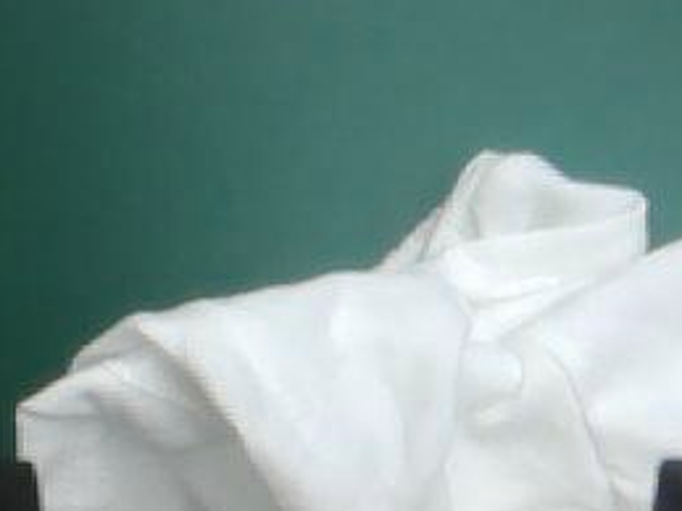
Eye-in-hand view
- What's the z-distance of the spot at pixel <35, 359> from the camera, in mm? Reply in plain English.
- 303 mm.
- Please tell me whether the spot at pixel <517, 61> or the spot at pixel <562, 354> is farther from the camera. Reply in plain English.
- The spot at pixel <517, 61>, it's more distant.
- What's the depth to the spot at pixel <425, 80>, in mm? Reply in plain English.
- Roughly 317 mm from the viewpoint.
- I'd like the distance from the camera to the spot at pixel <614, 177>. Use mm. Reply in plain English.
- Looks like 310 mm.
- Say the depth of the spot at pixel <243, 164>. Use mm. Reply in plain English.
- Approximately 313 mm.
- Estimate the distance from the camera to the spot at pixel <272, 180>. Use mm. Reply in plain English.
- That's 312 mm.
